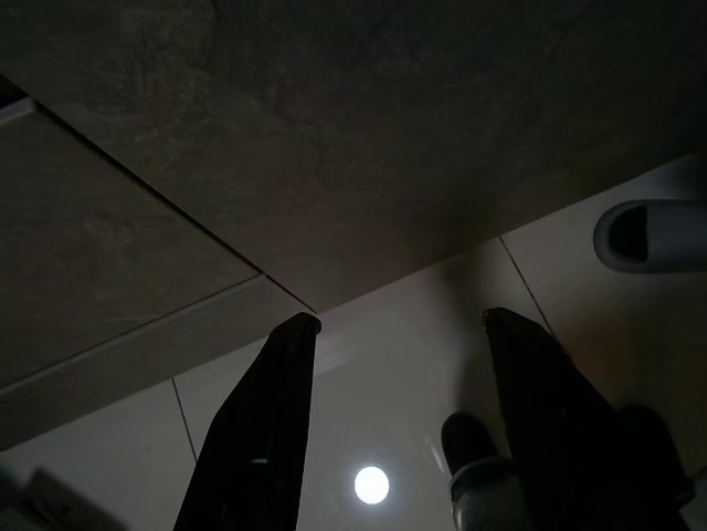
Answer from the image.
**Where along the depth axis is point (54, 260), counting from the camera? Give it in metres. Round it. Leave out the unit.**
0.26

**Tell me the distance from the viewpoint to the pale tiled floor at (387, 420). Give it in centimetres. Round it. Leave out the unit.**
66

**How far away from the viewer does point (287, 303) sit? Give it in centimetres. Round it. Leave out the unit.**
54

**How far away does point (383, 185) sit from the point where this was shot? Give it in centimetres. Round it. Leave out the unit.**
34

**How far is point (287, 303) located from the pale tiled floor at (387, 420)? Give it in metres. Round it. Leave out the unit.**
0.26

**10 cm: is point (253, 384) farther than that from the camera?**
no

